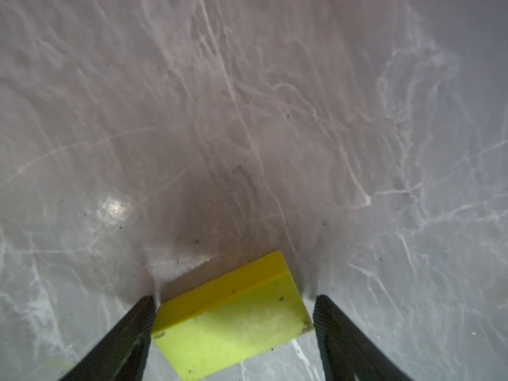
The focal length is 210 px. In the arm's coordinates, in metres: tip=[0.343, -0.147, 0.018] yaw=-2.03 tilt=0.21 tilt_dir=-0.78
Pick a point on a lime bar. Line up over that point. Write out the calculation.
Lime bar: pixel (243, 314)
Where the gripper would land: (233, 310)
Gap right in the picture ~ 0.004 m
Gap up in the picture ~ 0.008 m
Picture right, in the arm's axes = (cos(yaw), sin(yaw)) = (cos(-2.03), sin(-2.03)) = (-0.443, -0.896)
Picture up, in the arm's axes = (-sin(yaw), cos(yaw)) = (0.896, -0.443)
Move = gap right * picture right + gap up * picture up = 0.004 * (-0.443, -0.896) + 0.008 * (0.896, -0.443) = (0.005, -0.007) m
Goal = tip + move = (0.343, -0.147) + (0.005, -0.007) = (0.348, -0.154) m
Length of the move = sqrt(0.005**2 + (-0.007)**2) = 0.009 m
Lined up to begin with (within 0.02 m)? 0.009 < 0.02, so yes
